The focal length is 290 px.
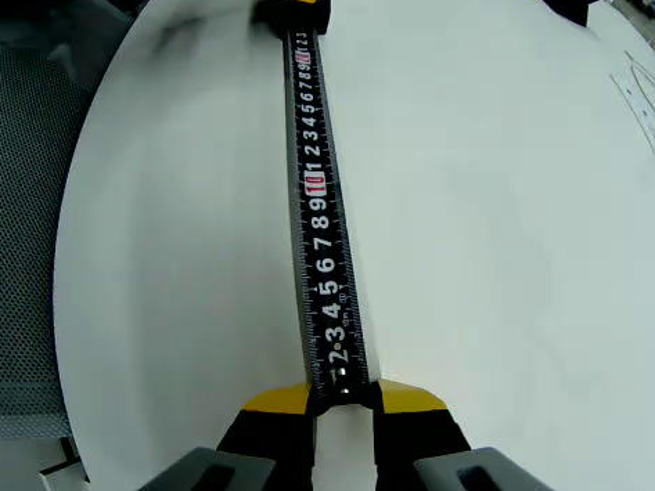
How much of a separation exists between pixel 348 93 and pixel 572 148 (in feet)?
0.57

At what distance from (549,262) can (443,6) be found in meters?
0.26

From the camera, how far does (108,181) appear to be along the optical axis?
15.8 cm

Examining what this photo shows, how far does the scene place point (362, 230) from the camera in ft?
0.47

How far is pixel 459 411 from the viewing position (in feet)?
0.39

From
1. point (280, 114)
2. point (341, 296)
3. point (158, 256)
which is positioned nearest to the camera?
point (341, 296)

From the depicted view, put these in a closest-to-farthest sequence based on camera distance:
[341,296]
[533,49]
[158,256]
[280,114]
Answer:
[341,296], [158,256], [280,114], [533,49]

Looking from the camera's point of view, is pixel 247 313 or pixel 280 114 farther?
pixel 280 114

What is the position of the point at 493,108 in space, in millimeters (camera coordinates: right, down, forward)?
(114, -95, 164)

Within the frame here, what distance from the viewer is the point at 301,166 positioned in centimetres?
13.8

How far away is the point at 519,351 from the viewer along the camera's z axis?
0.12m

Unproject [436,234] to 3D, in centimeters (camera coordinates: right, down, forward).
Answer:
(5.6, -0.6, 14.2)

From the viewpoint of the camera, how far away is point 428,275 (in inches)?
5.40

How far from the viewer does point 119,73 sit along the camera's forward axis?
0.622 ft

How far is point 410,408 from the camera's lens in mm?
81

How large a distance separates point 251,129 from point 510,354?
193mm

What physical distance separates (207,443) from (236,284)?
88 millimetres

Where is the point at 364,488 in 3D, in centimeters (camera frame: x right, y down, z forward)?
(1.8, 12.3, 11.0)

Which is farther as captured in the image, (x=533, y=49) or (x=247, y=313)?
(x=533, y=49)

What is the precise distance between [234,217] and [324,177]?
51mm

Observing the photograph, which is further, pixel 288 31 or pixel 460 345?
pixel 288 31

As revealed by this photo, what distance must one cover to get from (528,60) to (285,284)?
281 millimetres

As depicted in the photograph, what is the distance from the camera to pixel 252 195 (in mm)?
150
